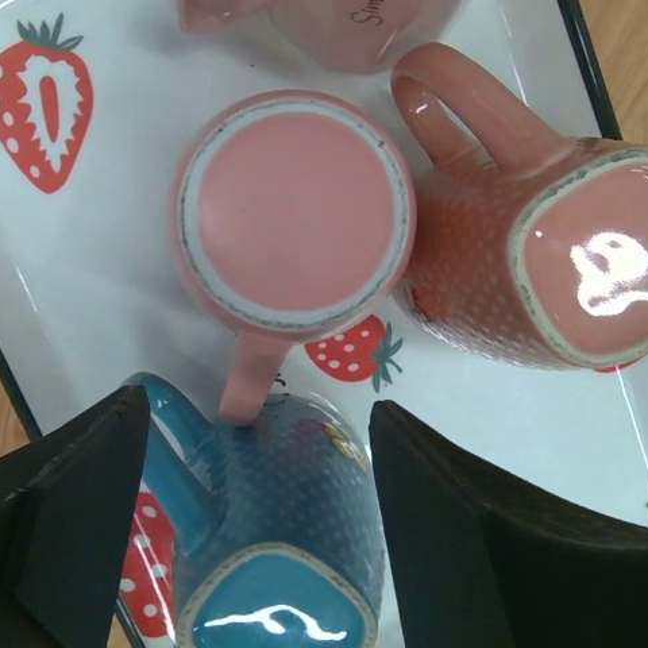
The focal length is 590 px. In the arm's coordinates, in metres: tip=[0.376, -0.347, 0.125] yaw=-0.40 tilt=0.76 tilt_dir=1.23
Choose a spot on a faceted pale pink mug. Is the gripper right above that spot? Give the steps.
Faceted pale pink mug: pixel (569, 270)
Going straight down, the gripper lands at: (258, 383)
Offset right in the picture ~ 0.078 m
Offset up in the picture ~ 0.035 m
Picture right, in the arm's axes = (cos(yaw), sin(yaw)) = (cos(-0.40), sin(-0.40)) = (0.921, -0.389)
Picture up, in the arm's axes = (-sin(yaw), cos(yaw)) = (0.389, 0.921)
Move = offset right * picture right + offset up * picture up = 0.078 * (0.921, -0.389) + 0.035 * (0.389, 0.921) = (0.085, 0.002) m
Target = tip + move = (0.376, -0.347) + (0.085, 0.002) = (0.461, -0.345) m
Length of the move = sqrt(0.085**2 + 0.002**2) = 0.085 m
Lined up (within 0.02 m)? 0.085 >= 0.02, so no
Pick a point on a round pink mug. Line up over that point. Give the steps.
Round pink mug: pixel (290, 215)
Going straight down, the gripper lands at: (258, 383)
Offset right in the picture ~ 0.008 m
Offset up in the picture ~ 0.047 m
Picture right, in the arm's axes = (cos(yaw), sin(yaw)) = (cos(-0.40), sin(-0.40)) = (0.921, -0.389)
Picture up, in the arm's axes = (-sin(yaw), cos(yaw)) = (0.389, 0.921)
Move = offset right * picture right + offset up * picture up = 0.008 * (0.921, -0.389) + 0.047 * (0.389, 0.921) = (0.026, 0.040) m
Target = tip + move = (0.376, -0.347) + (0.026, 0.040) = (0.402, -0.307) m
Length of the move = sqrt(0.026**2 + 0.040**2) = 0.048 m
Lined up before the move (within 0.02 m)? 0.048 >= 0.02, so no
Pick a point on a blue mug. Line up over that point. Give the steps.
Blue mug: pixel (267, 493)
Going straight down, the gripper lands at: (258, 383)
Offset right in the picture ~ 0.004 m
Offset up in the picture ~ -0.034 m
Picture right, in the arm's axes = (cos(yaw), sin(yaw)) = (cos(-0.40), sin(-0.40)) = (0.921, -0.389)
Picture up, in the arm's axes = (-sin(yaw), cos(yaw)) = (0.389, 0.921)
Move = offset right * picture right + offset up * picture up = 0.004 * (0.921, -0.389) + (-0.034) * (0.389, 0.921) = (-0.010, -0.033) m
Target = tip + move = (0.376, -0.347) + (-0.010, -0.033) = (0.366, -0.380) m
Length of the move = sqrt((-0.010)**2 + (-0.033)**2) = 0.034 m
Lined up before the move (within 0.02 m)? 0.034 >= 0.02, so no
